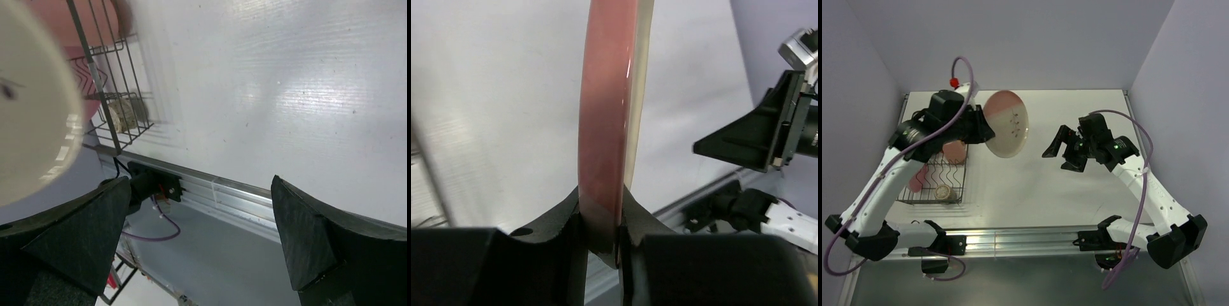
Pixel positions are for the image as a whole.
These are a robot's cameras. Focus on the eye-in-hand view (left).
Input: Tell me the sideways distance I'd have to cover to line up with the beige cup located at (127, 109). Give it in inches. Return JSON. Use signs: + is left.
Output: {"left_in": 6.4}
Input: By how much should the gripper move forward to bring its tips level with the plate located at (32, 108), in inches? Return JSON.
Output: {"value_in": 1.9}
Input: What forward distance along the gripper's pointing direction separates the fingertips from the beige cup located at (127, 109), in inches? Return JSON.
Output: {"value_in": 12.2}
